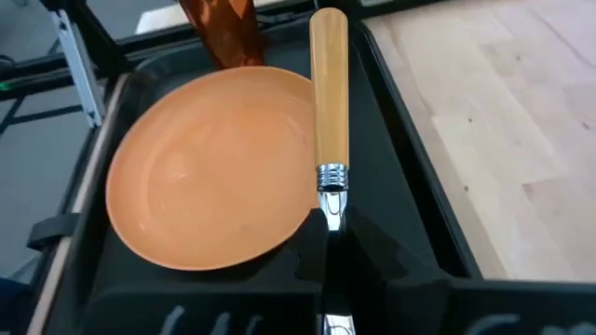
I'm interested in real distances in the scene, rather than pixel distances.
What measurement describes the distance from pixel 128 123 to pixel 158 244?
0.642 ft

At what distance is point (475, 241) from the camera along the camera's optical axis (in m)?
0.251

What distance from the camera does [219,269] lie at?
0.898 feet

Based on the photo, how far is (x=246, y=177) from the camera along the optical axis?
0.322 metres

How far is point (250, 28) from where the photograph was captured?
1.177 feet

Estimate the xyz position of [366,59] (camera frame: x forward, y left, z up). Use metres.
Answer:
(0.383, -0.085, 0.139)

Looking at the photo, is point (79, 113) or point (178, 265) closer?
point (178, 265)

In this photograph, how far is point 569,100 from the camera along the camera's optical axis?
30.7cm

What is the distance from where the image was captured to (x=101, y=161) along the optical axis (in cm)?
34.9

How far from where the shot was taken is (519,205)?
0.260 metres

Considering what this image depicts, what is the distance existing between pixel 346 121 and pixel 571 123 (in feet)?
0.992

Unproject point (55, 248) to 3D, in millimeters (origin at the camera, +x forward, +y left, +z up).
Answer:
(321, 259, -85)

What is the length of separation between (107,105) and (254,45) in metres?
0.238

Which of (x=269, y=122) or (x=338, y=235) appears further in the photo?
(x=269, y=122)

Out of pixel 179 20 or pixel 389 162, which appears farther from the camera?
pixel 179 20

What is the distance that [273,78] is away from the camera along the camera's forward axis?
1.160ft

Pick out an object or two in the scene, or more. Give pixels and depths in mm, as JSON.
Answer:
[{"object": "spoon", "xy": [330, 111], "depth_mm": 119}]

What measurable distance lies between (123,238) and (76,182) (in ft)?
0.529
